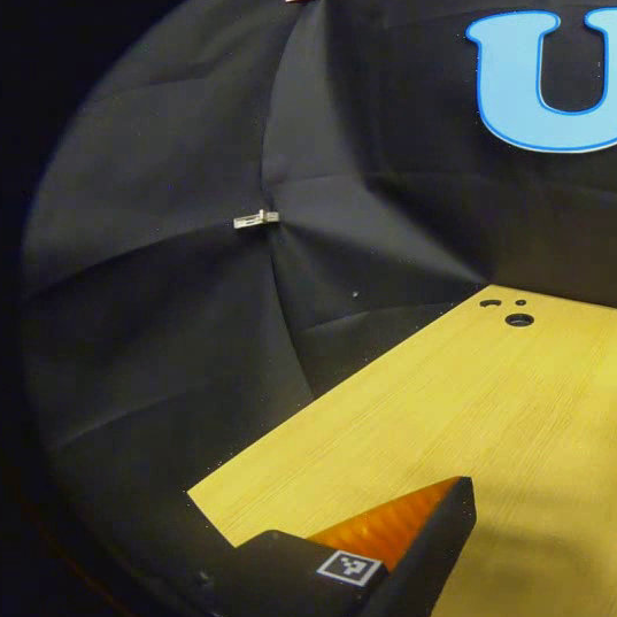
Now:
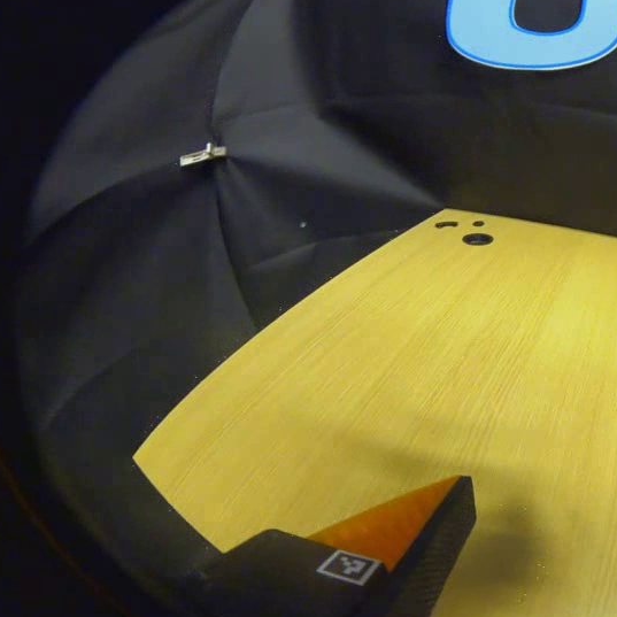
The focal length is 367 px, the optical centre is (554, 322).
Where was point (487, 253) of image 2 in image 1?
[529, 332]
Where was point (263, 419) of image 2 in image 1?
[317, 480]
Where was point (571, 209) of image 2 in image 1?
[608, 287]
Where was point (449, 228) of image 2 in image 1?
[493, 306]
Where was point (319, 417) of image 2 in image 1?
[369, 483]
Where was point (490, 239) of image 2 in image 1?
[531, 320]
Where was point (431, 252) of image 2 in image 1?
[476, 330]
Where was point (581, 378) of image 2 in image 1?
[606, 459]
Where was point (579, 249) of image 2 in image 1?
[616, 327]
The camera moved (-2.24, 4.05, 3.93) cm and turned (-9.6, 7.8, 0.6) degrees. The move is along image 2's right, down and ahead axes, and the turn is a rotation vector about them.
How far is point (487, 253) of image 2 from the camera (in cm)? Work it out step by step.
In image 1: (529, 332)
Lens distortion: too large to triangulate
Estimated depth ≈ 57.8 cm
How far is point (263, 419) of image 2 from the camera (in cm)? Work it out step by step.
In image 1: (317, 480)
Lens distortion: too large to triangulate
Estimated depth ≈ 24.0 cm
